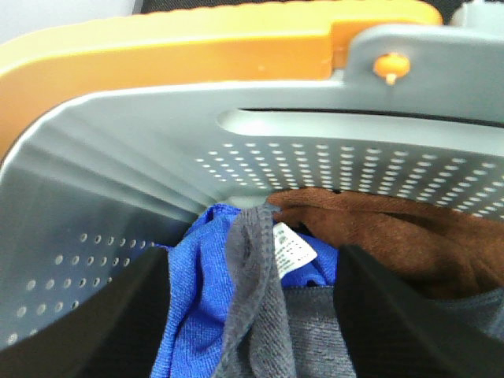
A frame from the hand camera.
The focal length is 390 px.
Prompt: Left of the end effector or right of it, where's the bright blue cloth at (198, 292)?
Response: left

Prompt: Quick one: in the hand's frame, is the grey-lavender towel at (260, 331) up or down from the tool line, and how far? Use cm.
Response: down by 3.6 centimetres

Prompt: Work out how much the end effector should move sideways and vertically to point at the grey basket at (119, 157). Use cm.
Response: left by 5.5 centimetres and up by 1.9 centimetres

Prompt: Does the TCP fall short of the brown cloth at (394, 237) after 4.7 centimetres along its heading? Write 1 for yes and 0 for no.
Response: 1

Prompt: How far should I advance the hand so its fingertips are level with the grey-lavender towel at (260, 331)? Use cm.
Response: 1.4 centimetres

Prompt: Where is the brown cloth at (394, 237) left-right relative to the gripper fingers, and how far? Use cm.
Response: right by 7.6 centimetres

